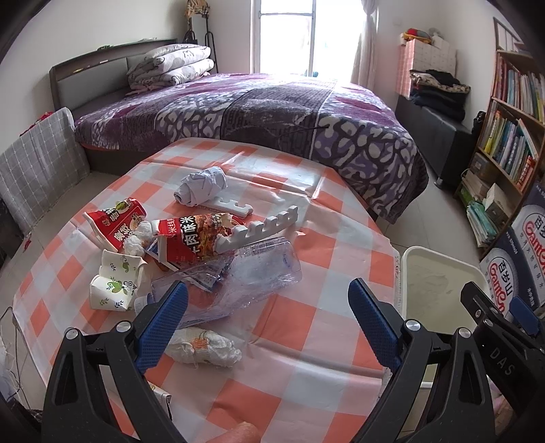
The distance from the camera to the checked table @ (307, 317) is 9in.
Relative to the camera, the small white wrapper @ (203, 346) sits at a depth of 6in.
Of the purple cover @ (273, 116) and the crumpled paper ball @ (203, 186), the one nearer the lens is the crumpled paper ball.
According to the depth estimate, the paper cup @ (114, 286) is 8in from the camera.
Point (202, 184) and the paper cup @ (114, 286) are 8in apart.
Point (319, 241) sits 12in from the camera.
